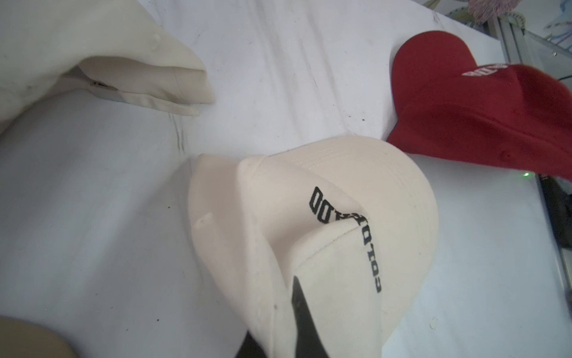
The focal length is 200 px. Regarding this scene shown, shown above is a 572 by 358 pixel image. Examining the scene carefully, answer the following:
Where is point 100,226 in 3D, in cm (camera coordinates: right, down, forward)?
(-13.4, 3.6, 14.7)

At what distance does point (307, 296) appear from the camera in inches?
3.92

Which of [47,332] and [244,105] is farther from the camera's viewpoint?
[244,105]

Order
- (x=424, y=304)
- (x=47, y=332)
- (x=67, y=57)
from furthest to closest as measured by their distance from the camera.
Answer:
(x=424, y=304)
(x=47, y=332)
(x=67, y=57)

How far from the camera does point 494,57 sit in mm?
349

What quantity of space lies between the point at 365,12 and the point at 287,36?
14.6 cm

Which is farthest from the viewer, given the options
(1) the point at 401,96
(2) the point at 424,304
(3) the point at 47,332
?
(1) the point at 401,96

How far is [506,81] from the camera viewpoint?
19.6 cm

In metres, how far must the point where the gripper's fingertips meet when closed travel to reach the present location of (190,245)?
0.10

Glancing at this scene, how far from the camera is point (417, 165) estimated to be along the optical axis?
236 mm

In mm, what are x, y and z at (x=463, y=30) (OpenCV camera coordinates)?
(317, -237, 353)

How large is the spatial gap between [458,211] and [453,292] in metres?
0.08

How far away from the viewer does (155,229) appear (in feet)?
0.51

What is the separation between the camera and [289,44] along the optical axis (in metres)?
0.25

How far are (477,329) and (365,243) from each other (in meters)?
0.17

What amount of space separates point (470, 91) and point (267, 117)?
0.20m

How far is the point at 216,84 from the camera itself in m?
0.21

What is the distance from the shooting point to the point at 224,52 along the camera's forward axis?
0.730 feet

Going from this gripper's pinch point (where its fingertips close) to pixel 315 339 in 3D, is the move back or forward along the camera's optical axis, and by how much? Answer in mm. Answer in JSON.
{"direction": "back", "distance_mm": 34}

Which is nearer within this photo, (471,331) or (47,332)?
(47,332)

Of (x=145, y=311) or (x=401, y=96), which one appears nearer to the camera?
(x=145, y=311)

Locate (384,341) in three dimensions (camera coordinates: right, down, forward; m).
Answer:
(0.083, 0.129, 0.166)

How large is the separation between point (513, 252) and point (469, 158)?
14.3cm

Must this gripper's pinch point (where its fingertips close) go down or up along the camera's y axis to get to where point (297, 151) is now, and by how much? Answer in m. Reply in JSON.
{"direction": "up", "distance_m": 0.073}

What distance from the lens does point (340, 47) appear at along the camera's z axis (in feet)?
0.88

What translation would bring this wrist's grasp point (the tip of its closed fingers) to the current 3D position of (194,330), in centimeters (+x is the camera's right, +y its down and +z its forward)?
(-6.2, 5.1, 4.4)

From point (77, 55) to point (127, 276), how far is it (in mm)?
129
